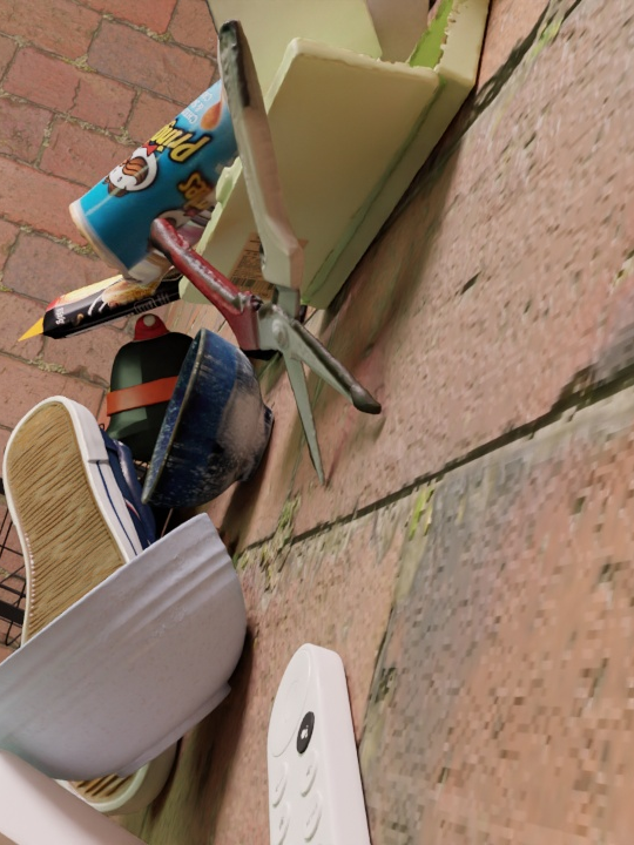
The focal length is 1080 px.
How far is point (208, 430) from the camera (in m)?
0.630
